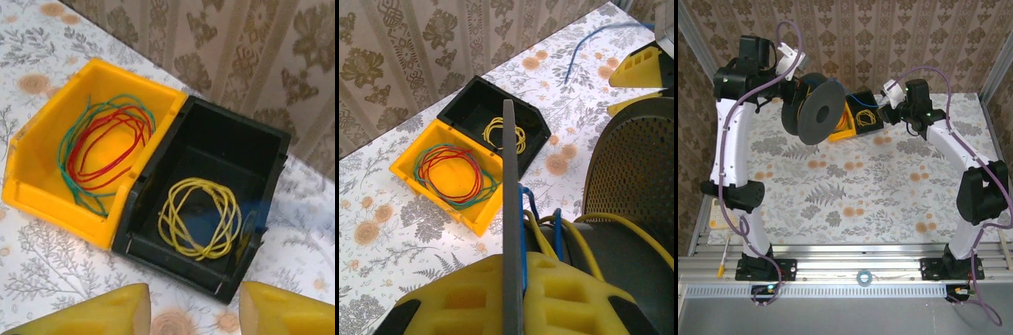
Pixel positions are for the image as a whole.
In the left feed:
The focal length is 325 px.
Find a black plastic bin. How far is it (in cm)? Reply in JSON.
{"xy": [214, 142], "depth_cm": 39.1}
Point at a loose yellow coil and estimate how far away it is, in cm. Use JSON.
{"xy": [202, 217], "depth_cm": 36.2}
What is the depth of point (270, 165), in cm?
34.2
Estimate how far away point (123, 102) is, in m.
0.390
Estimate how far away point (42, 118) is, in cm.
31.5
